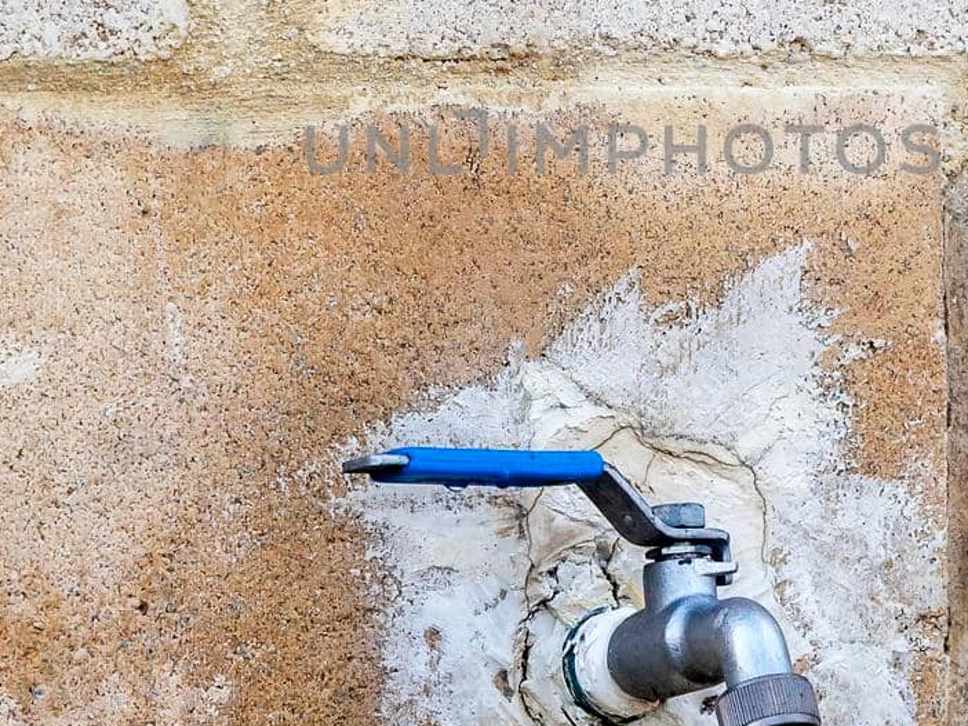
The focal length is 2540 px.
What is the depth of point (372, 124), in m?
0.638
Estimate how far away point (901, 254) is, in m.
0.657
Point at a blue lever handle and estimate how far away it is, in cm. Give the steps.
Pixel: (486, 468)
Edges: (344, 468), (604, 468)
Apparent span = 604 − 344 = 260 px
Physical span ≈ 6.0 cm
Distance = focal length × physical span / apparent span = 2540 × 6.0 / 260 = 58.6 cm
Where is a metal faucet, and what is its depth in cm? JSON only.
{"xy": [662, 627], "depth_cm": 58.4}
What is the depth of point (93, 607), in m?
0.625
